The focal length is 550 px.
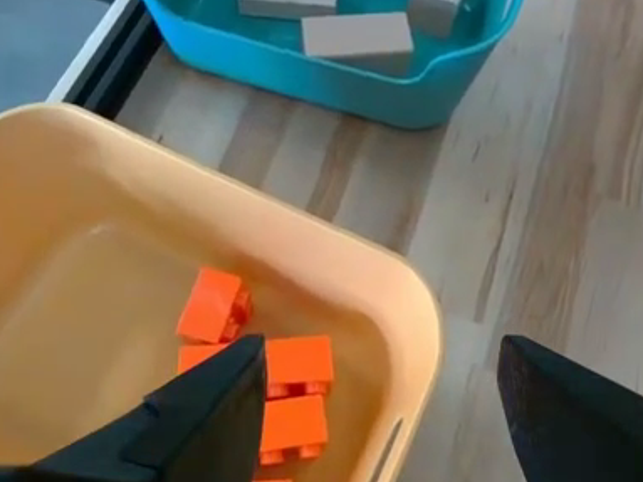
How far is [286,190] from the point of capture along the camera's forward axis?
30.2 centimetres

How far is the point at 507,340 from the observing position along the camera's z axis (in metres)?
0.104

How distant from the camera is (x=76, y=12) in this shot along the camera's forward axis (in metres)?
1.474

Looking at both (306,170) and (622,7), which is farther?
(622,7)

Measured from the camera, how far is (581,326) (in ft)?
0.887

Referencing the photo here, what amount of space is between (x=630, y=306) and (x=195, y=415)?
27.2 centimetres

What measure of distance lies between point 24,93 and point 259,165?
1.292 metres

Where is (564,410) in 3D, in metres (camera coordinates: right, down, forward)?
(0.037, 0.026, 0.080)

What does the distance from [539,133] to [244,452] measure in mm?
291

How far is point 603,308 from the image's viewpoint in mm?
274

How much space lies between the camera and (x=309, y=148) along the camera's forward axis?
314 mm

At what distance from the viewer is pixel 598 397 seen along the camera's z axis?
0.076 m

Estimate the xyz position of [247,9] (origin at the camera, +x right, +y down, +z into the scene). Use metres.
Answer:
(-0.046, -0.144, 0.347)

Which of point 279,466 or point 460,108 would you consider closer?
point 279,466

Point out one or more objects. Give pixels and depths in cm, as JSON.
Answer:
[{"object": "orange bin", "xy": [54, 281], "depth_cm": 27.4}]

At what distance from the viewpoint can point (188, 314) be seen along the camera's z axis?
239mm

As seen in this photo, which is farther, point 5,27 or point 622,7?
point 5,27

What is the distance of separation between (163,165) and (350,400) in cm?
13.3
